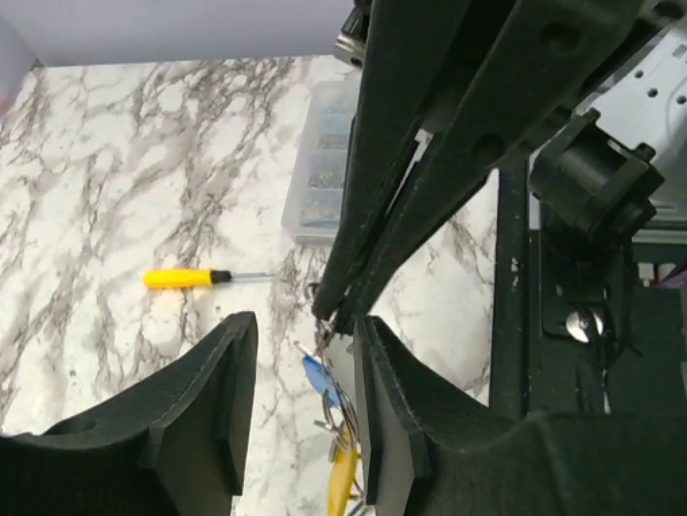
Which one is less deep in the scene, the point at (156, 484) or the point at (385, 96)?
point at (156, 484)
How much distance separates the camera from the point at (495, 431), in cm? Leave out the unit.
6.9
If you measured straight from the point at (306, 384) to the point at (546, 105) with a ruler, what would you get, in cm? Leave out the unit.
41.0
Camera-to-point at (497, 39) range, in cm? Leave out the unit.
11.2
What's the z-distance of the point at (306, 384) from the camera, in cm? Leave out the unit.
49.0
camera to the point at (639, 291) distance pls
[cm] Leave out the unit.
47.5
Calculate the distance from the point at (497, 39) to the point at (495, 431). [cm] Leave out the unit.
8.2
